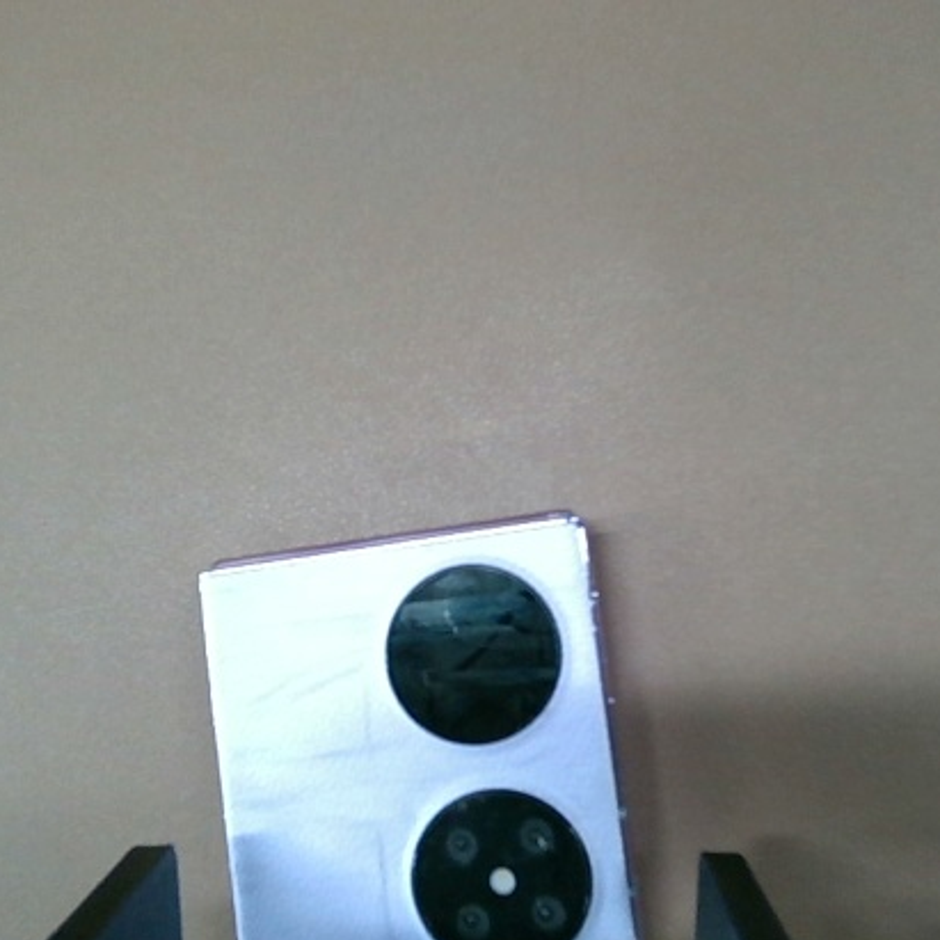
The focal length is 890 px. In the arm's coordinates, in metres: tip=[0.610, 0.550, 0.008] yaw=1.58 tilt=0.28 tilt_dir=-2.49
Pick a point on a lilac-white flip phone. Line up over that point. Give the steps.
Lilac-white flip phone: pixel (424, 783)
Going straight down, the gripper lands at: (446, 874)
Gap right in the image ~ -0.003 m
Gap up in the image ~ 0.017 m
Image right, in the arm's axes = (cos(yaw), sin(yaw)) = (cos(1.58), sin(1.58)) = (-0.009, 1.000)
Image up, in the arm's axes = (-sin(yaw), cos(yaw)) = (-1.000, -0.009)
Move = gap right * image right + gap up * image up = -0.003 * (-0.009, 1.000) + 0.017 * (-1.000, -0.009) = (-0.017, -0.003) m
New position = tip + move = (0.610, 0.550) + (-0.017, -0.003) = (0.593, 0.547) m
Distance to move = sqrt((-0.017)**2 + (-0.003)**2) = 0.017 m
Lined up already (within 0.02 m)? 0.017 < 0.02, so yes
